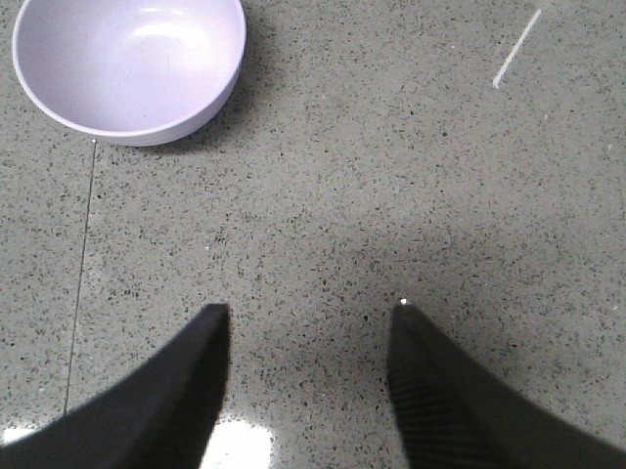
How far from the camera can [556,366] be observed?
0.295 meters

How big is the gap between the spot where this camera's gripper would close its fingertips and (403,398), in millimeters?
27

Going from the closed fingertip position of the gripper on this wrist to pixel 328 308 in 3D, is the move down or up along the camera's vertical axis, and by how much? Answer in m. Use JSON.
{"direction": "down", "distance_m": 0.026}

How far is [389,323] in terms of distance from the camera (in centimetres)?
29.9

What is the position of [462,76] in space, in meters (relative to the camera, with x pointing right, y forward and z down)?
(0.109, 0.352, -0.103)

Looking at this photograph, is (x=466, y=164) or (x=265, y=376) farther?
(x=466, y=164)

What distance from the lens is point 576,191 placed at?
0.328 metres

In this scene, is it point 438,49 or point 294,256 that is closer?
point 294,256

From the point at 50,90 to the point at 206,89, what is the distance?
3.62 inches

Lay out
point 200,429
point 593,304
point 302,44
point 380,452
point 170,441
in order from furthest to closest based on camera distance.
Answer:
1. point 302,44
2. point 593,304
3. point 380,452
4. point 200,429
5. point 170,441

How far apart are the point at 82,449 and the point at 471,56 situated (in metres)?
0.363

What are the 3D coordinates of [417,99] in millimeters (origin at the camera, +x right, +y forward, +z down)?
(75, 346, -85)

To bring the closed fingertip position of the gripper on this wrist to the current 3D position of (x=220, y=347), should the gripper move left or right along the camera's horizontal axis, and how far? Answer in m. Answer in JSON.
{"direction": "left", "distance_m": 0.023}

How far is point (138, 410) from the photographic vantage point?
7.2 cm

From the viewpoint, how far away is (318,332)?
29.6 cm

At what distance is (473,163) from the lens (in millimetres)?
332

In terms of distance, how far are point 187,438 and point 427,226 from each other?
0.246m

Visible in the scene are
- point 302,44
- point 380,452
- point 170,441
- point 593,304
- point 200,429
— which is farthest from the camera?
point 302,44

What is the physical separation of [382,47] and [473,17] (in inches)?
2.96

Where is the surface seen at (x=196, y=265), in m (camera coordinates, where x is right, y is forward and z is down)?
(-0.073, 0.306, 0.030)

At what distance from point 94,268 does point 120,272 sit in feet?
0.055

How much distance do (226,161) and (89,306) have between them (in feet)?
0.407

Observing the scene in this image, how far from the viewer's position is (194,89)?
32.6 centimetres

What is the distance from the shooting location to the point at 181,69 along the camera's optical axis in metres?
0.331

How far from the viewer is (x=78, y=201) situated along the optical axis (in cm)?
31.6

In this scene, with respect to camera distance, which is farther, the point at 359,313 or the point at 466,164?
the point at 466,164

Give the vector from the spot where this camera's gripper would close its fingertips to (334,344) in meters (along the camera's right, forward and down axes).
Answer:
(0.013, 0.174, 0.047)
